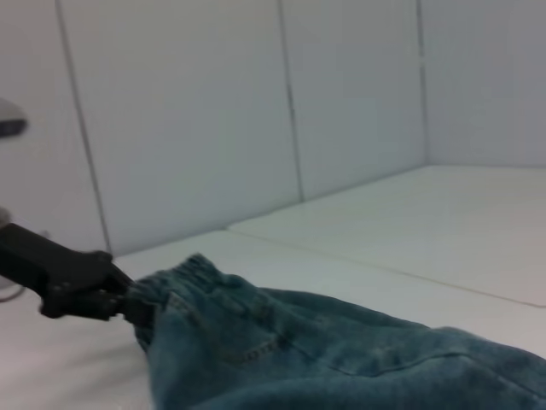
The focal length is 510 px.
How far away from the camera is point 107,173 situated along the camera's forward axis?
76.8 cm

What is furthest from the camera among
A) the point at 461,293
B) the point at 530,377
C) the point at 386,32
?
the point at 386,32

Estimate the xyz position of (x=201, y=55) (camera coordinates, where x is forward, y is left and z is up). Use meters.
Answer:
(0.815, 0.121, 0.236)

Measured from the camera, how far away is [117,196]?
0.782 metres

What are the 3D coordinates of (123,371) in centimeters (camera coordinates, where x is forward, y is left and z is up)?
(42.9, 12.8, -13.6)

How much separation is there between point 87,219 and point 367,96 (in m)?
0.572

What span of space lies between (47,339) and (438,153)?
0.875m

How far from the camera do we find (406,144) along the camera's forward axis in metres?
1.103

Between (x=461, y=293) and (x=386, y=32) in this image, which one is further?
(x=386, y=32)

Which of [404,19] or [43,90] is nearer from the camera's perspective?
[43,90]

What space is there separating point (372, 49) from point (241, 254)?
0.523 meters

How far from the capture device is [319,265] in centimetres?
62.7

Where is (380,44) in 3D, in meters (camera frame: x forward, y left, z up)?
(1.013, -0.199, 0.315)

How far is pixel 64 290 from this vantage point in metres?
0.424

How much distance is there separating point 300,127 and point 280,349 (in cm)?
59.3

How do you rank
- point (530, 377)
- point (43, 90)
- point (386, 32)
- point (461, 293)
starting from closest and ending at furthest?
1. point (530, 377)
2. point (461, 293)
3. point (43, 90)
4. point (386, 32)

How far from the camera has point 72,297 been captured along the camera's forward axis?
42.5 cm

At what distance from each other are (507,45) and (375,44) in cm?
23.6

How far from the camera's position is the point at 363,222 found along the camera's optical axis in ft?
2.624

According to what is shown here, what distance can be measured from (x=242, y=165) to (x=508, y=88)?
0.522 m

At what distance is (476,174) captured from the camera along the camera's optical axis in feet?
3.312

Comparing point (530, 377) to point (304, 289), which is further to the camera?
point (304, 289)

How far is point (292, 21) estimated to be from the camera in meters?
0.894
